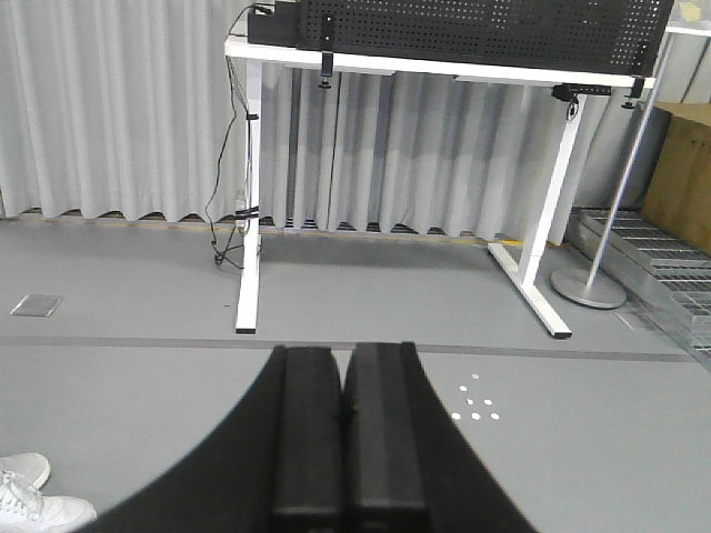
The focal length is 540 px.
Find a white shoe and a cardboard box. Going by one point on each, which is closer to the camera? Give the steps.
White shoe: at (28, 511), depth ≈ 94.4 cm
Cardboard box: at (678, 200), depth ≈ 217.7 cm
Depths: 94.4 < 217.7
Answer: white shoe
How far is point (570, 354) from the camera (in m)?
1.747
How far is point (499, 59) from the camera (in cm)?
145.7
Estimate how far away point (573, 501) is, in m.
1.229
